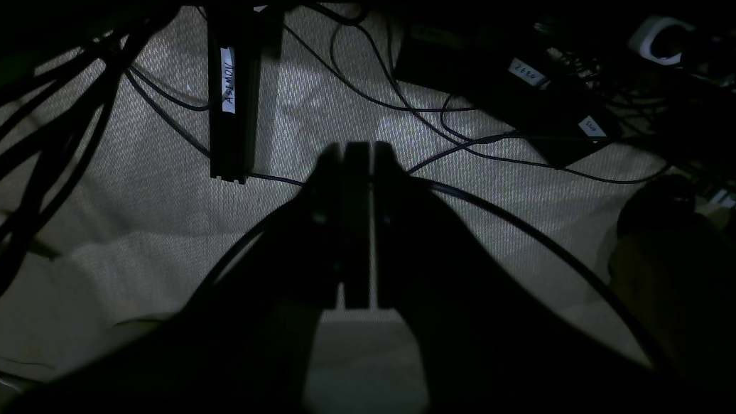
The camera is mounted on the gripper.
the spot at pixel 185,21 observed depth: 54.4cm
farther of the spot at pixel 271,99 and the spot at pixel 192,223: the spot at pixel 192,223
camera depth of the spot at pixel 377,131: 62.6cm
